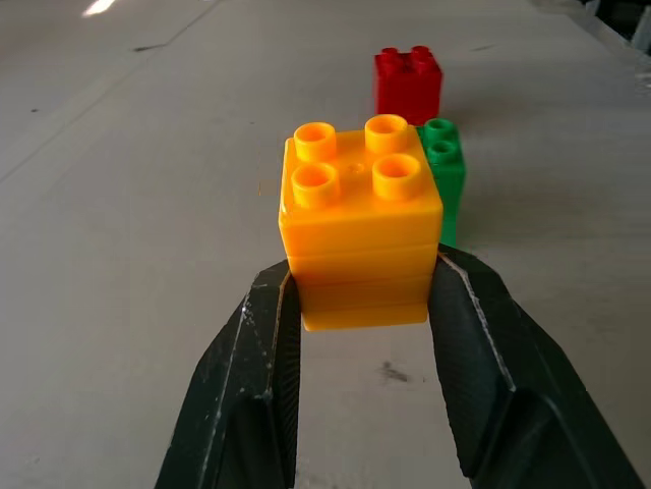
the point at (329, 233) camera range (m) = 0.08
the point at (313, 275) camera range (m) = 0.09
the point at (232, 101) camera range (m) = 0.25
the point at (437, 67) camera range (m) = 0.19
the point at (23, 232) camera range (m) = 0.18
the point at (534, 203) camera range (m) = 0.16
